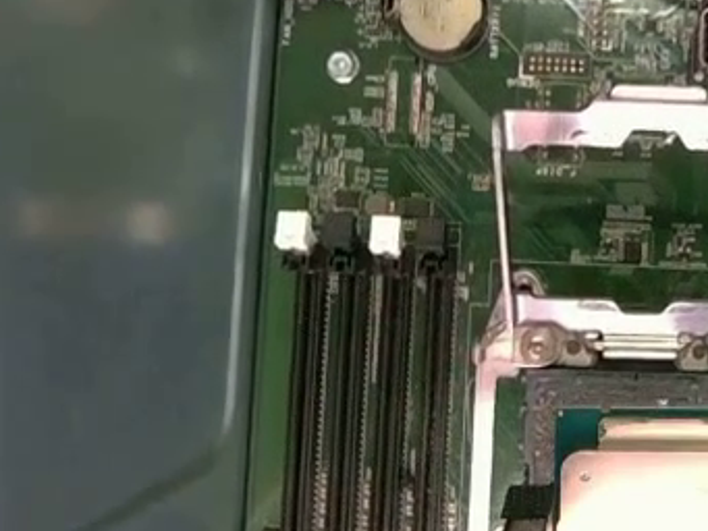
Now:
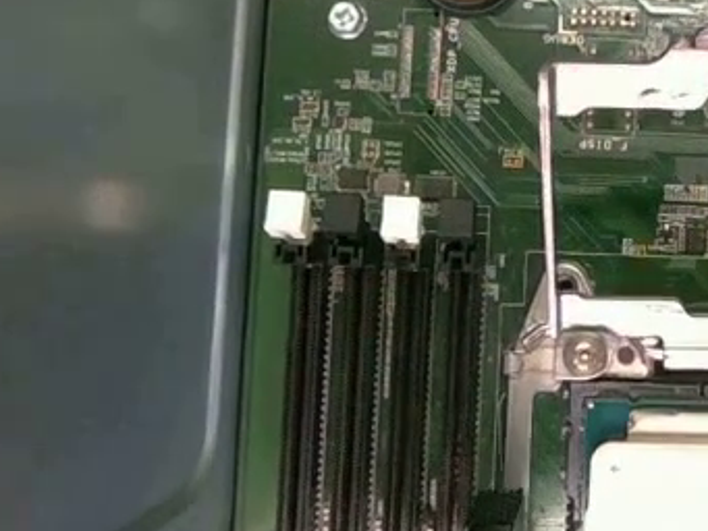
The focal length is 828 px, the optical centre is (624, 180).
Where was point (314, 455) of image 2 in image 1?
[314, 429]
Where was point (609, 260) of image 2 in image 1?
[559, 267]
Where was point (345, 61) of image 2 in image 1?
[341, 101]
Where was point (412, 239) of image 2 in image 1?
[394, 251]
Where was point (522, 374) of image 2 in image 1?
[486, 362]
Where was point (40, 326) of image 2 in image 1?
[105, 319]
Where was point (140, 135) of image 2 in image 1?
[176, 169]
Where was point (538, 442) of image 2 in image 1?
[500, 419]
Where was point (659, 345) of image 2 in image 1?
[599, 338]
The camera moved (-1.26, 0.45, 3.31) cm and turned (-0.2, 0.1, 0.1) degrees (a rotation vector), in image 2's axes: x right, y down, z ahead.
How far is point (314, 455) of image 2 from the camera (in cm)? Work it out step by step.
Match in image 1: (314, 429)
Lens distortion: small
Without the rotation = (314, 429) rotated by (0.2, -0.1, -0.1) degrees = (313, 427)
Shift in y = 427 - 455 = -28 px
Pixels from centre = 427 - 180 = 247 px
Depth = (focal length * move down - pixels from centre * move ahead) / shift = (828 * 0.45 - 247 * 3.31) / (-28) = (372.6 - 817.57) / (-28) = -444.97 / (-28) = 15.9 cm
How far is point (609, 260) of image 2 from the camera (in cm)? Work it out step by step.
Match in image 1: (559, 267)
Lens distortion: small
Without the rotation = (559, 267) rotated by (0.2, -0.1, -0.1) degrees = (558, 264)
Shift in x = 558 - 609 = -51 px
Pixels from centre = 558 - 624 = -66 px
Depth = (focal length * move right - pixels from centre * move ahead) / shift = (828 * (-1.26) - (-66) * 3.31) / (-51) = (-1043.28 - (-218.46)) / (-51) = -824.82 / (-51) = 16.2 cm
